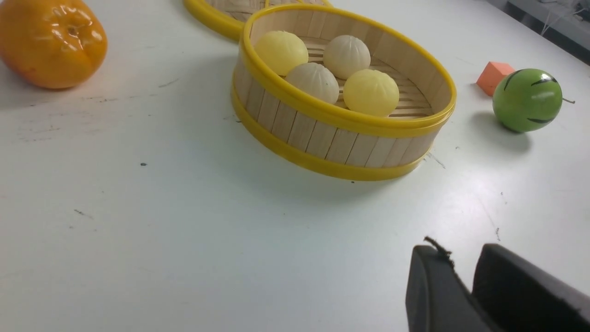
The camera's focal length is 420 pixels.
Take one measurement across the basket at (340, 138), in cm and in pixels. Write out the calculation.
Real size: about 19.9 cm
Opposite edges: (237, 62), (442, 125)
Size in the image = sqrt((442 - 237)^2 + (125 - 62)^2) = 214 px
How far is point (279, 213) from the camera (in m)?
0.326
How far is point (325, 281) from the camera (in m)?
0.292
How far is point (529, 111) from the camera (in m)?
0.488
